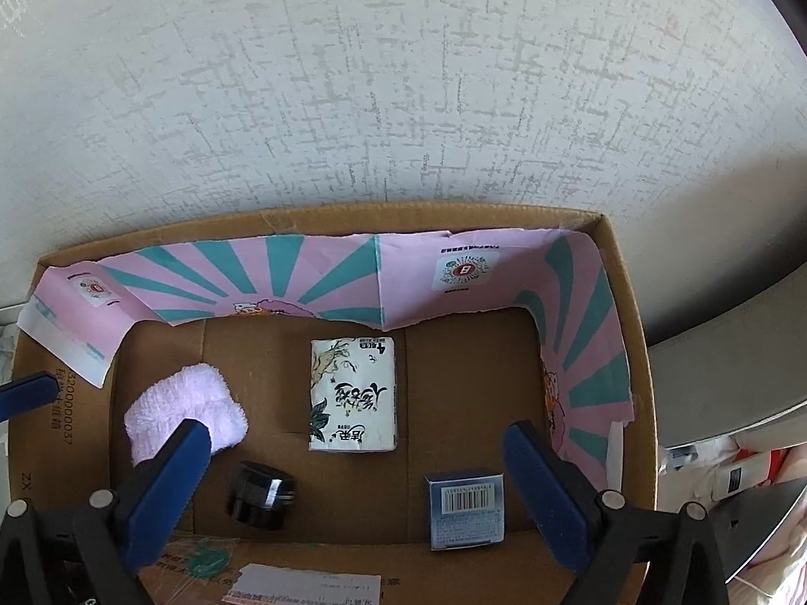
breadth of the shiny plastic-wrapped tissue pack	4.7 cm.
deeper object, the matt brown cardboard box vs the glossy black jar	The glossy black jar.
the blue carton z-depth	14.4 cm.
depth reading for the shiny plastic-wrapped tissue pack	18.3 cm.
